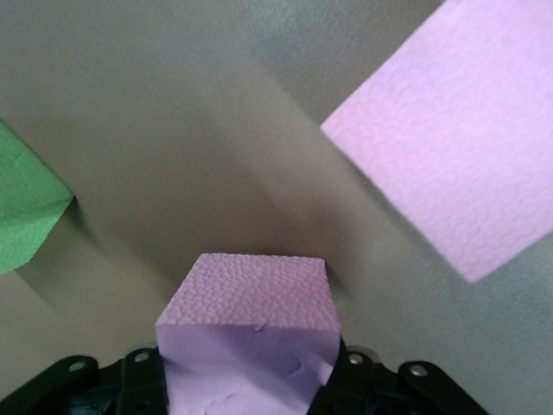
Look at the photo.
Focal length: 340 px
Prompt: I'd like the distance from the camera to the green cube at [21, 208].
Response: 15.3 centimetres

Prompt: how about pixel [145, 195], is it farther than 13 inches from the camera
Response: nope

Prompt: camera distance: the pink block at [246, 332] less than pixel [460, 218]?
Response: nope

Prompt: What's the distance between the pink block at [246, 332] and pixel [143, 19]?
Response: 14.1 centimetres

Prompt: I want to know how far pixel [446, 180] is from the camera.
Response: 8.3 centimetres

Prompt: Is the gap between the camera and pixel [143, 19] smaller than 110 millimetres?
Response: nope

